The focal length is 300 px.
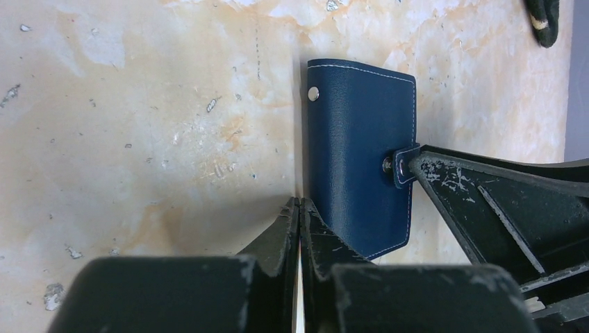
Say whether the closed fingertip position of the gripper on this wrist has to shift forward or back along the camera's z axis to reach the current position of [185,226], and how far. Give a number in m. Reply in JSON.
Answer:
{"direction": "back", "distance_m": 0.027}

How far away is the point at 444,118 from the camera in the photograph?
233 millimetres

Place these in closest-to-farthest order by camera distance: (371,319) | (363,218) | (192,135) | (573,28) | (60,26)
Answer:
(371,319), (60,26), (192,135), (363,218), (573,28)

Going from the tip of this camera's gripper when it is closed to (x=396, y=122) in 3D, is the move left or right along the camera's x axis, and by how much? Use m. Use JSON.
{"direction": "right", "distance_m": 0.056}

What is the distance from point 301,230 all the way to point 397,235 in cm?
9.7

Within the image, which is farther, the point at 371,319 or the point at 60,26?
the point at 60,26

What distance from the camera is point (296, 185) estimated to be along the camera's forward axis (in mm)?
154

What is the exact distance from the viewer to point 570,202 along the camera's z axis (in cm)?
13.9

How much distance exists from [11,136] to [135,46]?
47 millimetres

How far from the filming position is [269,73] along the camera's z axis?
0.455 ft

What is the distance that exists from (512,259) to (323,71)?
0.13m

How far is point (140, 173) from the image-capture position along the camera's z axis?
11.1 cm

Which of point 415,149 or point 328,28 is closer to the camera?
point 328,28

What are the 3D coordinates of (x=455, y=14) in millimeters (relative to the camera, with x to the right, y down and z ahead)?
(121, -117, 229)

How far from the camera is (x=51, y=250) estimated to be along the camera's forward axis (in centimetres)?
9.7

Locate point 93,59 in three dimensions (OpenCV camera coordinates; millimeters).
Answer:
(-69, -36, 99)

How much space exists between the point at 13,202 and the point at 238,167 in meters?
0.07

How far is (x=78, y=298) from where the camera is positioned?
0.03 meters

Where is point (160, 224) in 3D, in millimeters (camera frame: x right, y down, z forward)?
(-54, 23, 116)

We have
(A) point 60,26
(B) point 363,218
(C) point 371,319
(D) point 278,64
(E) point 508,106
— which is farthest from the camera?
(E) point 508,106

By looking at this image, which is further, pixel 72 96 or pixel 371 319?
pixel 72 96

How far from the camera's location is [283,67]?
0.467 ft

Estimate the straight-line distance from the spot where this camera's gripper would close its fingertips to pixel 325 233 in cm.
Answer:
5.1

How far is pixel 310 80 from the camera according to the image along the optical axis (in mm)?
145

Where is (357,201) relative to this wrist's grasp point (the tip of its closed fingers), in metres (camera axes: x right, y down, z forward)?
(0.030, -0.001, 0.008)

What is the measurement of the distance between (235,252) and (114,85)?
0.08 meters
